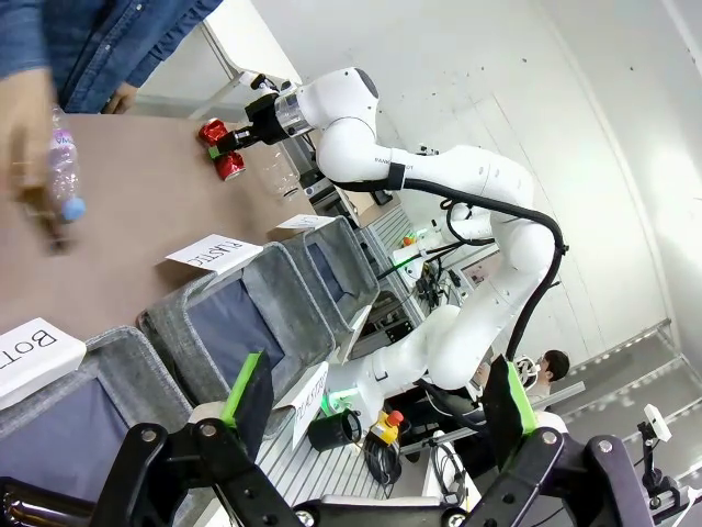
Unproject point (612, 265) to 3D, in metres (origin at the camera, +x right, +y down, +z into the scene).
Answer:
(2.163, -0.162, 2.905)

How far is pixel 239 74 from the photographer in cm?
109.4

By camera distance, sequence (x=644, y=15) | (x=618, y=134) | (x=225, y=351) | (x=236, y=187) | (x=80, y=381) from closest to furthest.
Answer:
(x=80, y=381) < (x=225, y=351) < (x=236, y=187) < (x=644, y=15) < (x=618, y=134)

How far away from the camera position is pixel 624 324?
3000 mm

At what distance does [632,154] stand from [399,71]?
2033 millimetres

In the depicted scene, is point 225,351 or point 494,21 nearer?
point 225,351

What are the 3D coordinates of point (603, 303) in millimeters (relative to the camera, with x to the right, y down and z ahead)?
(2149, 170, 3023)

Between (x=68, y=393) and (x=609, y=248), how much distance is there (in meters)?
3.538

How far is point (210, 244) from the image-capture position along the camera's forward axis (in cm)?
62.0

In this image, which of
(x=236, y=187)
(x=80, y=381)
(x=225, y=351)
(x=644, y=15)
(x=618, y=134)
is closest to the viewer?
(x=80, y=381)

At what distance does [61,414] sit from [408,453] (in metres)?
1.114

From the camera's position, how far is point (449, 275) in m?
2.802

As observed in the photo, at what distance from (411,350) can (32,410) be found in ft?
2.669

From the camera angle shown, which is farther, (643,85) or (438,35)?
(438,35)

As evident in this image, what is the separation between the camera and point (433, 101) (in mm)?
3016

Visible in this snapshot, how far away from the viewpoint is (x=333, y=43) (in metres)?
2.860

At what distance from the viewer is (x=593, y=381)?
2964 mm

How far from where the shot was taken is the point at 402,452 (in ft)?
3.990

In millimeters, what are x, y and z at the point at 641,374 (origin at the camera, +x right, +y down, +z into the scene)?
(2355, 757, 2665)

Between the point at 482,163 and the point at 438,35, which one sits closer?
the point at 482,163

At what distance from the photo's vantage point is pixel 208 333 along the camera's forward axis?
1.935 ft

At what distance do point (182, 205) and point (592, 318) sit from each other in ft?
11.263

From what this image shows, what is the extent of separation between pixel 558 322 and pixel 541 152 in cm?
147.6
